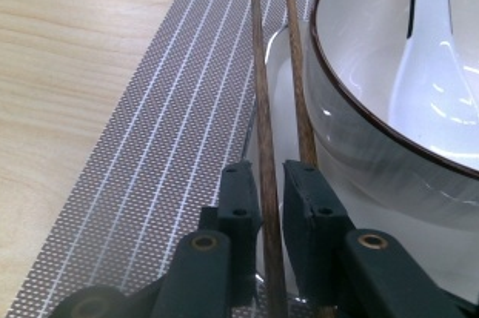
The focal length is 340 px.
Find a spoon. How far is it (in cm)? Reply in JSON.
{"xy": [435, 115], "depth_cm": 13.4}
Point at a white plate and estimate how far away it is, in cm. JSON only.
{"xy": [470, 260], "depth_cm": 13.3}
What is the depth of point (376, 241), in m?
0.07
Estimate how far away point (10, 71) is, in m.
0.19
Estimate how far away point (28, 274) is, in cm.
13.0
